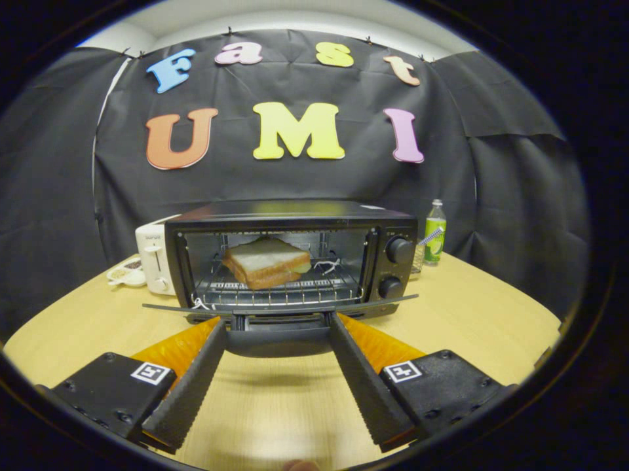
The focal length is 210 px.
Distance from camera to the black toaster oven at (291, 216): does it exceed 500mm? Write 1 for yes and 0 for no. 0
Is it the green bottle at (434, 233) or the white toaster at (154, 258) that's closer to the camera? the white toaster
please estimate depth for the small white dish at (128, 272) 371mm
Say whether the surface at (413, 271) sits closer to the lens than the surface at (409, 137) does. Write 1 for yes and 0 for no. 1
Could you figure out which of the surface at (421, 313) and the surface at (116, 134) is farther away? the surface at (116, 134)
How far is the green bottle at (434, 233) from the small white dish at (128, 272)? 730mm
